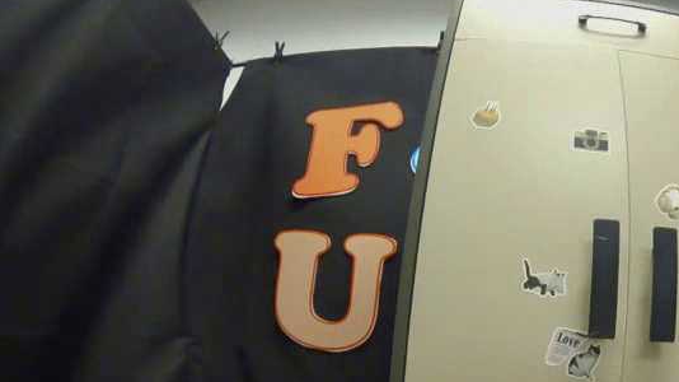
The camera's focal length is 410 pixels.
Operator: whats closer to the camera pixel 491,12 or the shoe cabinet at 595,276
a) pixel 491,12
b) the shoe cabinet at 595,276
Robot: b) the shoe cabinet at 595,276
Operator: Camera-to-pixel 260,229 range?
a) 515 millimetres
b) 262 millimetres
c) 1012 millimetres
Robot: c) 1012 millimetres
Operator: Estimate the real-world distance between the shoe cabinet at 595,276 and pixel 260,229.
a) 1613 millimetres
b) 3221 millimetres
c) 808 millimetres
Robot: c) 808 millimetres
